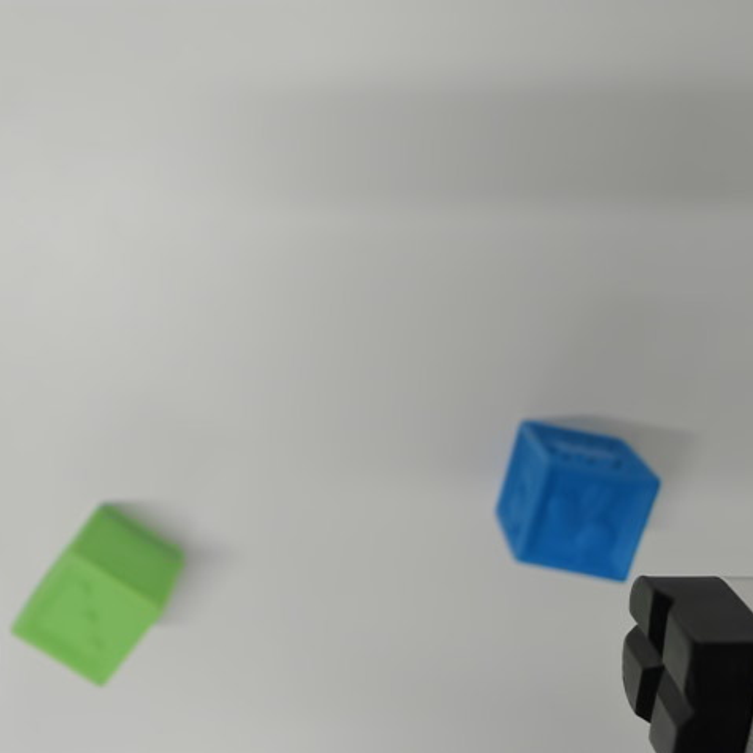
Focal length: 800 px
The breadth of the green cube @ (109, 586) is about 5 cm.
